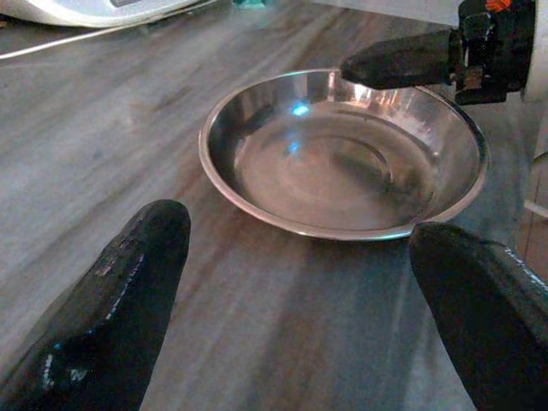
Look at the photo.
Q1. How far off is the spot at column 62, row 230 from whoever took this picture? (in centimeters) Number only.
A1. 18.3

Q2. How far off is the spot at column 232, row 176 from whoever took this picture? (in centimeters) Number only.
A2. 20.8

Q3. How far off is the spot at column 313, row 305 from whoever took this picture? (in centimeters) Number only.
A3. 15.1

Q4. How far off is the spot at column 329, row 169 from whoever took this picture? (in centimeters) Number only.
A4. 21.5

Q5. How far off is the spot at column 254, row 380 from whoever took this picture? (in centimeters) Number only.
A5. 13.0

